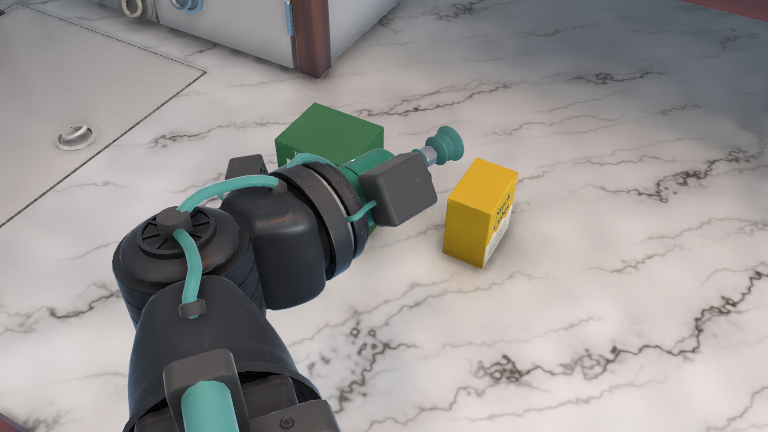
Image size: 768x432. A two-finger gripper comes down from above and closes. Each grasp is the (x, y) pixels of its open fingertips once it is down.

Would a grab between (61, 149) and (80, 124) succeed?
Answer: Yes

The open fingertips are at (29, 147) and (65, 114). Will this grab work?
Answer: No

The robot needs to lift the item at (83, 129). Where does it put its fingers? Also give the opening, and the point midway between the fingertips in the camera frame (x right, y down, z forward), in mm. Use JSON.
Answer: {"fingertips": [[59, 151], [87, 122]], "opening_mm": 51, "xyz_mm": [-328, -84, 731]}

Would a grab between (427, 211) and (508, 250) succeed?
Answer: Yes

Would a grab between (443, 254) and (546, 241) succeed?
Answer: No

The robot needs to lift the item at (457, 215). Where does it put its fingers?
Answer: [[434, 194], [527, 228]]

